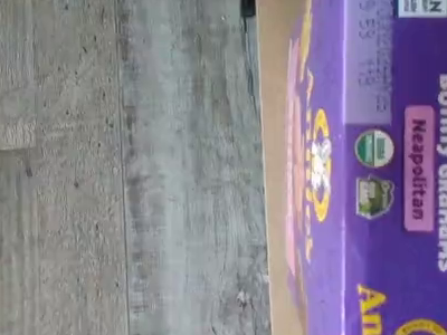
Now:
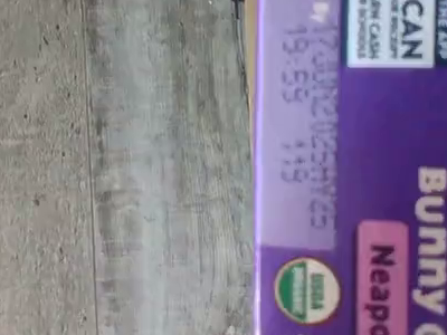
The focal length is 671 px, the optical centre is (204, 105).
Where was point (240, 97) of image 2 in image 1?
[249, 97]
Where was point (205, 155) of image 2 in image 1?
[218, 146]
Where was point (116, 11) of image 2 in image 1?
[145, 25]
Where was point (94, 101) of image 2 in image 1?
[125, 100]
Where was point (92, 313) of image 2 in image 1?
[123, 280]
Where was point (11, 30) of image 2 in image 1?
[56, 41]
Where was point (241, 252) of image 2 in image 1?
[250, 228]
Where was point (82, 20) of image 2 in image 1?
[115, 32]
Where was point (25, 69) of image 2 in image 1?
[67, 73]
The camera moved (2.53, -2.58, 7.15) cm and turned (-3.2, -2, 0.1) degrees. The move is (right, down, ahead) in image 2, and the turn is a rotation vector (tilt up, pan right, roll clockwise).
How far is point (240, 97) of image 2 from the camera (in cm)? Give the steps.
In image 1: (249, 97)
Lens distortion: small
With the camera's turn undone = (249, 97) rotated by (3.2, 2, -0.1) degrees = (273, 59)
Parallax in y = 59 - 97 = -38 px
Pixels from centre = 59 - 105 = -46 px
Depth = (focal length * move down - pixels from centre * move ahead) / parallax = (671 * (-2.58) - (-46) * 7.15) / (-38) = (-1731.18 - (-328.9)) / (-38) = -1402.28 / (-38) = 36.9 cm
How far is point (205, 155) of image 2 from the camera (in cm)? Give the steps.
In image 1: (218, 146)
Lens distortion: small
With the camera's turn undone = (218, 146) rotated by (3.2, 2, -0.1) degrees = (241, 108)
Parallax in y = 108 - 155 = -47 px
Pixels from centre = 108 - 105 = 3 px
Depth = (focal length * move down - pixels from centre * move ahead) / parallax = (671 * (-2.58) - 3 * 7.15) / (-47) = (-1731.18 - 21.45) / (-47) = -1752.63 / (-47) = 37.3 cm
